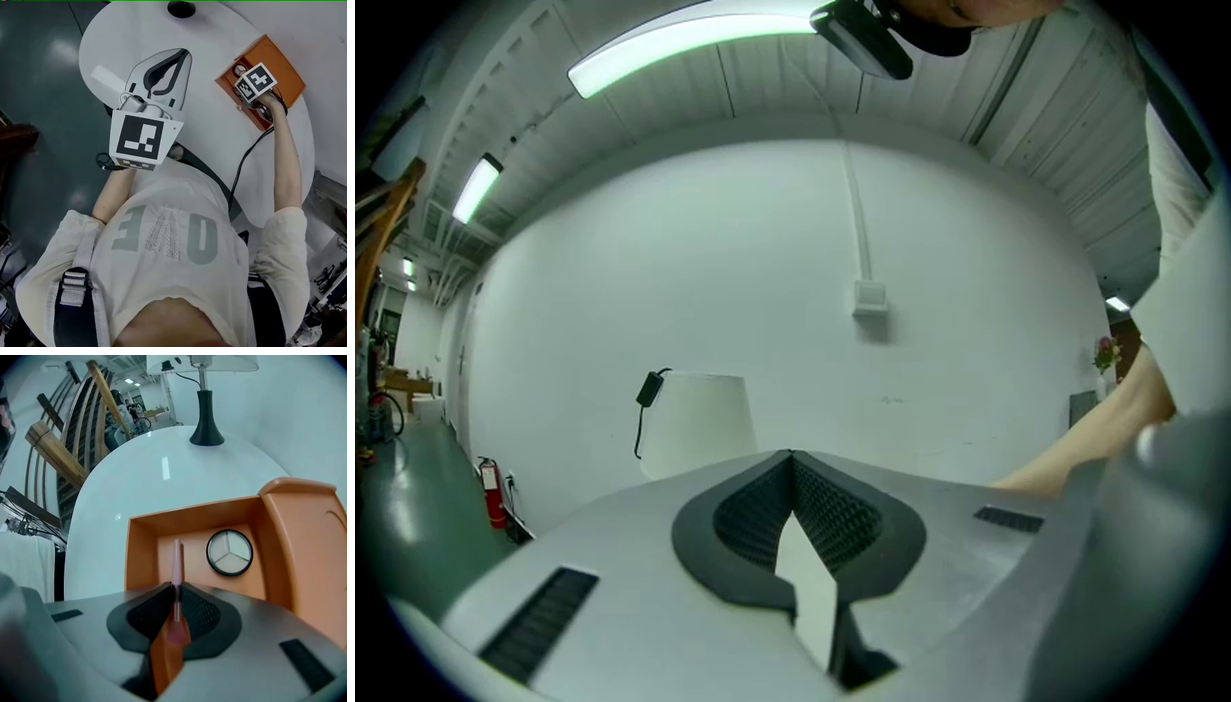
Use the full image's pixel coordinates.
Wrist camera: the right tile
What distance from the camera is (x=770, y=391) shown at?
0.520m

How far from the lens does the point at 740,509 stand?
64 millimetres

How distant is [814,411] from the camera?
50.8cm

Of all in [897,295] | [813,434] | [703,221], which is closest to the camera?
[813,434]

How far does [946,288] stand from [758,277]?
0.587m

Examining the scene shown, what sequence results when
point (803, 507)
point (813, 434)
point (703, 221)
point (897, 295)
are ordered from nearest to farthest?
point (803, 507), point (813, 434), point (897, 295), point (703, 221)

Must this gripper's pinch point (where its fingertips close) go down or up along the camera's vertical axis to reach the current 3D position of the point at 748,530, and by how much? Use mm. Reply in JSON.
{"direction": "down", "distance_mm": 18}

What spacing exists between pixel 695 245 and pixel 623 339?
38.4cm

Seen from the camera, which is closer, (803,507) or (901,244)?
(803,507)

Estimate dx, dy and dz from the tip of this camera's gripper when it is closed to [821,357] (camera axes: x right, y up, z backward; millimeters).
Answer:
(64, 39, -419)

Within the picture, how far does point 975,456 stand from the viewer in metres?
0.466

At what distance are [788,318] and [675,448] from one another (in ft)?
1.310

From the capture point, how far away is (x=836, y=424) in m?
0.501

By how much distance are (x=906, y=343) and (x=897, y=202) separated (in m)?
0.527

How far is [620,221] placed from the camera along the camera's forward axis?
64.8cm

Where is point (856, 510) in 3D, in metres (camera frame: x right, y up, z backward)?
(0.022, -0.054, -0.059)

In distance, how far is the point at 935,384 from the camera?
50.7cm

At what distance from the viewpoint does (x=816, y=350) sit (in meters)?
0.532

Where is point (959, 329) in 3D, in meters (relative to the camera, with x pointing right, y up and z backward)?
(0.505, 0.067, -0.529)

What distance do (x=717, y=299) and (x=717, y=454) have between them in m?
0.430

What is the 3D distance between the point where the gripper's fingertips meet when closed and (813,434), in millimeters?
421

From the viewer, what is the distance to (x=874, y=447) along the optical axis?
0.486 metres

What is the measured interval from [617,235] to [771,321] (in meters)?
0.789

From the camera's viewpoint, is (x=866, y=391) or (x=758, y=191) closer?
(x=866, y=391)

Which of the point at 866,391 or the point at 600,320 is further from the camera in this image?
the point at 600,320

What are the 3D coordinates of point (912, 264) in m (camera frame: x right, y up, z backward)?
(0.373, 0.274, -0.564)

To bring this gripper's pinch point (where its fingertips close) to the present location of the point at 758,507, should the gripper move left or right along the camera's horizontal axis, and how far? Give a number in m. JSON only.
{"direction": "left", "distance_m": 0.023}
